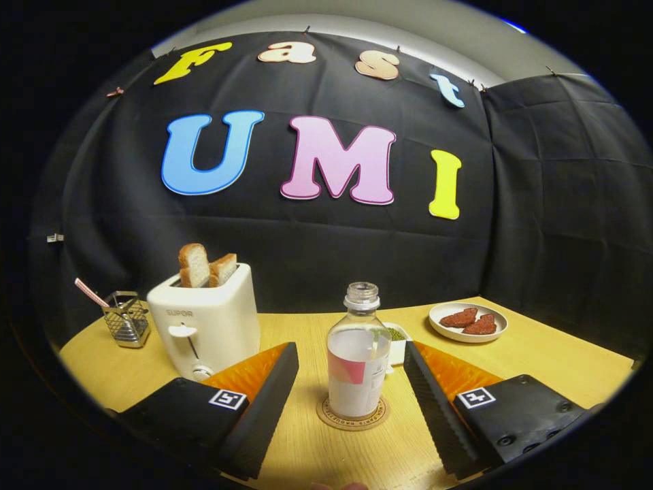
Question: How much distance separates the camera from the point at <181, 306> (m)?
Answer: About 0.190 meters.

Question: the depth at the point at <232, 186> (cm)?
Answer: About 53.4 centimeters.

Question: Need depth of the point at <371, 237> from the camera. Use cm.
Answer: About 64.4 centimeters.

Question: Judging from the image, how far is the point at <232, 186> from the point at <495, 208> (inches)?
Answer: About 43.1 inches.

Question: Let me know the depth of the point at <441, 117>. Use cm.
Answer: About 70.1 centimeters.

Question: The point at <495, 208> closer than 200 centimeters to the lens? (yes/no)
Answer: Yes.

